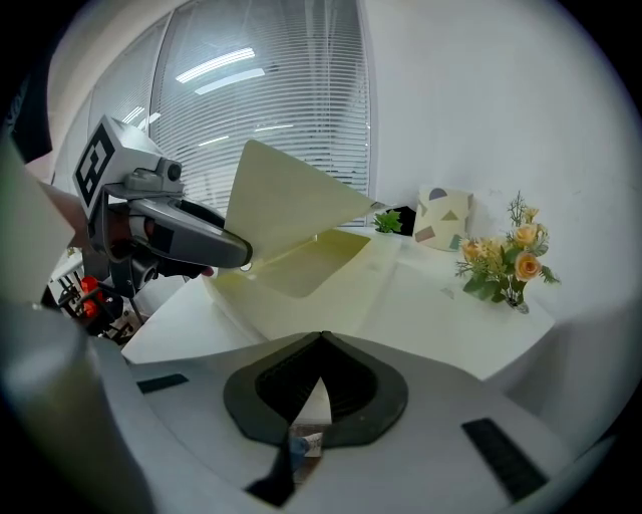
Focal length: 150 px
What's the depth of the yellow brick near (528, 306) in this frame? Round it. This photo doesn't show any yellow brick.
Point to a pale cream box, then give the depth in inches. (311, 262), 13 inches
